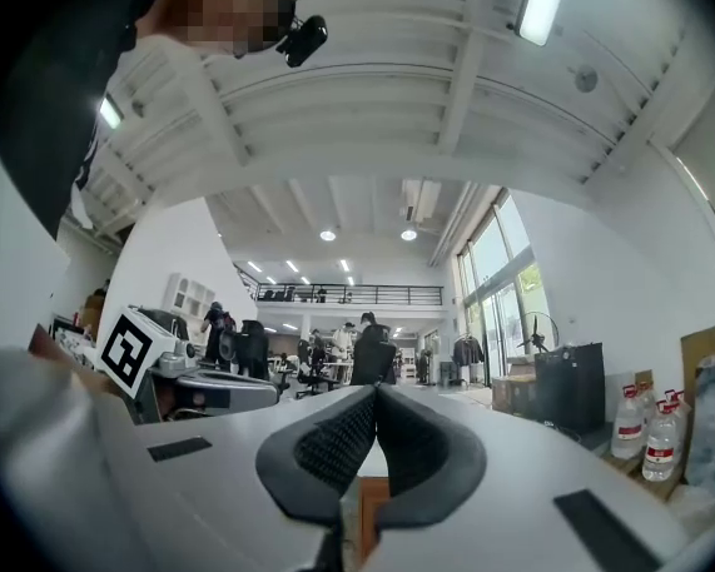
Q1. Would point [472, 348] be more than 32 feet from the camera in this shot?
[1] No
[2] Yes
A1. 1

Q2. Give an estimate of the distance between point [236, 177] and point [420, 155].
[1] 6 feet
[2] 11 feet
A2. 1

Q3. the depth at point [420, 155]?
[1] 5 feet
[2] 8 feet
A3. 1

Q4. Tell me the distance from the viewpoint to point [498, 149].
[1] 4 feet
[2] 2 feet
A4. 1

